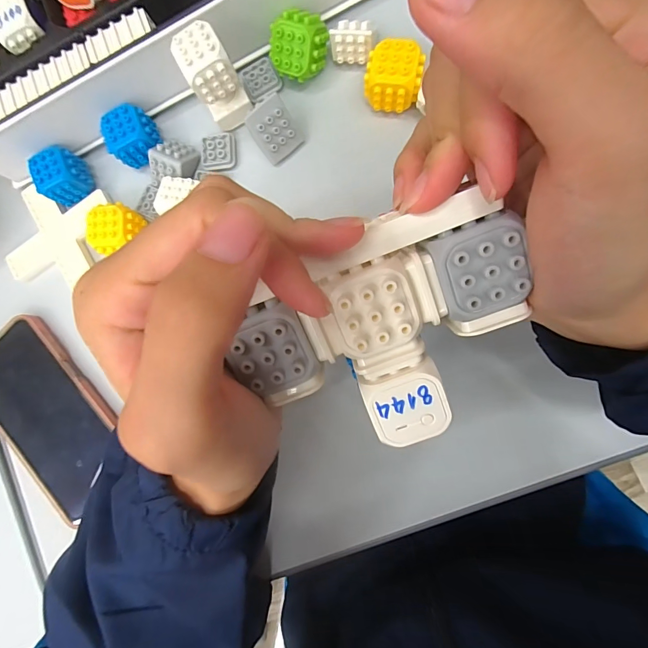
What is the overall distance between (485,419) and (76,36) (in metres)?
0.40

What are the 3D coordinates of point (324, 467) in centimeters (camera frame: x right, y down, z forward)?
(0.0, 10.5, 27.0)

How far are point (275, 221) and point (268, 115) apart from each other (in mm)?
196

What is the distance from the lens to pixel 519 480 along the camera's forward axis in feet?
0.84

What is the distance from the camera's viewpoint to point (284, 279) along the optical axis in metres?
0.10

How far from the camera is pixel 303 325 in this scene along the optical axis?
13.3 cm

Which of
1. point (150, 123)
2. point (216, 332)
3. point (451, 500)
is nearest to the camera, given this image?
point (216, 332)

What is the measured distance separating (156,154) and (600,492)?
0.49 metres

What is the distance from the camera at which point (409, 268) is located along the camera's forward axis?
128mm

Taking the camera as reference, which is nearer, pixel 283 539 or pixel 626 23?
pixel 626 23

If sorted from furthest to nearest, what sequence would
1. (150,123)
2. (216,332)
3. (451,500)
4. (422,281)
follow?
(150,123) > (451,500) > (422,281) > (216,332)

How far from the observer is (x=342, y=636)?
27.9cm

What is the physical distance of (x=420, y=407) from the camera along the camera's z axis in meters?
0.14

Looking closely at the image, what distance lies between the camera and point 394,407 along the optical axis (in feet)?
0.46

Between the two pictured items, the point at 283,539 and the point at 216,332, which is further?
the point at 283,539

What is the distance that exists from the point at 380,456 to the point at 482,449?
0.233 ft

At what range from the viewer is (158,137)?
0.951ft

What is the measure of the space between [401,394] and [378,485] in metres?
0.15

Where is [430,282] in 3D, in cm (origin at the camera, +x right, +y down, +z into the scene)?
(3.6, -1.4, 13.0)

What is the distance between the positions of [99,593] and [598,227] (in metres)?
0.23

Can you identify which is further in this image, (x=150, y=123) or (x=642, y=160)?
(x=150, y=123)

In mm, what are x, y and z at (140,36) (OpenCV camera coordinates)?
(-127, -199, 259)

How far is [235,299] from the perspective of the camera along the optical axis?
3.16 inches
